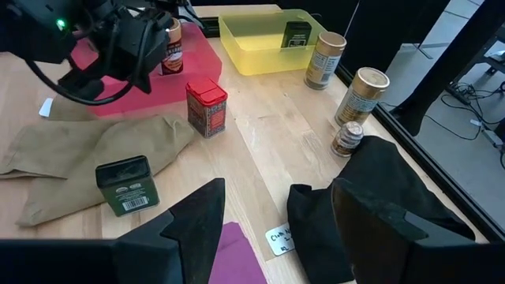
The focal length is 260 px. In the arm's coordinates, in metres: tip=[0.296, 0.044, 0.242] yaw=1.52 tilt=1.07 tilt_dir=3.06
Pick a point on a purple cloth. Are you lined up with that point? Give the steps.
Purple cloth: pixel (235, 268)
Where the gripper would land if it went straight down: below the picture
Offset right in the picture ≈ -0.018 m
Offset up in the picture ≈ 0.024 m
Picture right, in the arm's axes = (cos(yaw), sin(yaw)) = (cos(1.52), sin(1.52)) = (0.051, 0.999)
Picture up, in the arm's axes = (-sin(yaw), cos(yaw)) = (-0.999, 0.051)
Move = offset right × picture right + offset up × picture up = -0.018 × (0.051, 0.999) + 0.024 × (-0.999, 0.051) = (-0.025, -0.017) m
Target = tip + move = (0.296, 0.044) + (-0.025, -0.017) = (0.271, 0.027) m
Distance to move = √((-0.025)² + (-0.017)²) = 0.030 m
Lined up (within 0.02 m)? 0.030 ≥ 0.02, so no
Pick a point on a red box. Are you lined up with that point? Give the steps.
Red box: pixel (207, 97)
Where the gripper would land if it went straight down: below the picture
Offset right in the picture ≈ -0.074 m
Offset up in the picture ≈ 0.259 m
Picture right, in the arm's axes = (cos(yaw), sin(yaw)) = (cos(1.52), sin(1.52)) = (0.051, 0.999)
Picture up, in the arm's axes = (-sin(yaw), cos(yaw)) = (-0.999, 0.051)
Move = offset right × picture right + offset up × picture up = -0.074 × (0.051, 0.999) + 0.259 × (-0.999, 0.051) = (-0.263, -0.061) m
Target = tip + move = (0.296, 0.044) + (-0.263, -0.061) = (0.033, -0.017) m
Distance to move = √((-0.263)² + (-0.061)²) = 0.270 m
Lined up (within 0.02 m)? 0.270 ≥ 0.02, so no
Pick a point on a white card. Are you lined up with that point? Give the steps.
White card: pixel (278, 236)
Where the gripper would land if it went straight down: below the picture
Offset right in the picture ≈ 0.039 m
Offset up in the picture ≈ 0.077 m
Picture right, in the arm's axes = (cos(yaw), sin(yaw)) = (cos(1.52), sin(1.52)) = (0.051, 0.999)
Picture up, in the arm's axes = (-sin(yaw), cos(yaw)) = (-0.999, 0.051)
Move = offset right × picture right + offset up × picture up = 0.039 × (0.051, 0.999) + 0.077 × (-0.999, 0.051) = (-0.075, 0.043) m
Target = tip + move = (0.296, 0.044) + (-0.075, 0.043) = (0.221, 0.087) m
Distance to move = √((-0.075)² + 0.043²) = 0.086 m
Lined up (within 0.02 m)? 0.086 ≥ 0.02, so no
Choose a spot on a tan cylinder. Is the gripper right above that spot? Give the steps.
Tan cylinder: pixel (371, 81)
Where the gripper would land if it went straight down: below the picture
Offset right in the picture ≈ 0.201 m
Offset up in the picture ≈ 0.315 m
Picture right, in the arm's axes = (cos(yaw), sin(yaw)) = (cos(1.52), sin(1.52)) = (0.051, 0.999)
Picture up, in the arm's axes = (-sin(yaw), cos(yaw)) = (-0.999, 0.051)
Move = offset right × picture right + offset up × picture up = 0.201 × (0.051, 0.999) + 0.315 × (-0.999, 0.051) = (-0.304, 0.217) m
Target = tip + move = (0.296, 0.044) + (-0.304, 0.217) = (-0.008, 0.261) m
Distance to move = √((-0.304)² + 0.217²) = 0.374 m
Lined up (within 0.02 m)? 0.374 ≥ 0.02, so no
